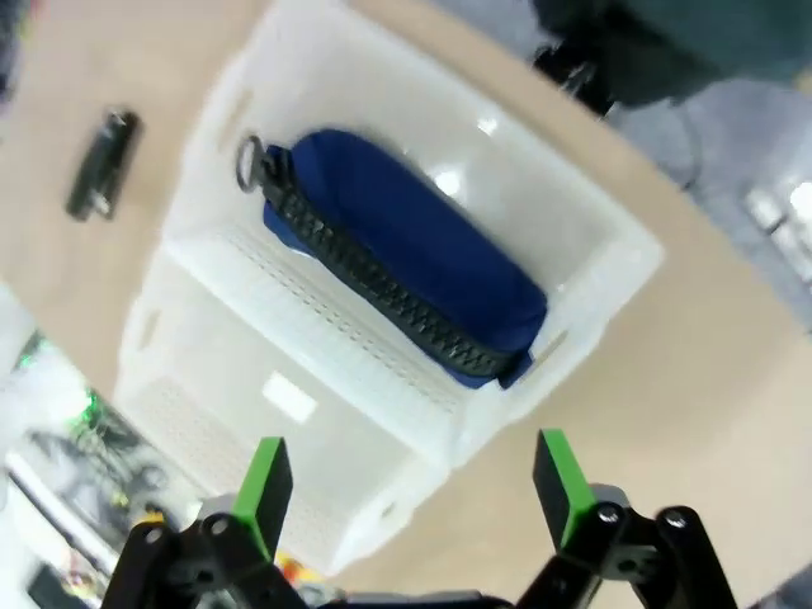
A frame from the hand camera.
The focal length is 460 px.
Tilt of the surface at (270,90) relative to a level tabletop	82°
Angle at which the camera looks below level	66°
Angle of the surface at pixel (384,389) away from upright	8°
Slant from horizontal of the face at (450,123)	0°
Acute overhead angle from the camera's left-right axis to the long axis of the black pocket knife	58°
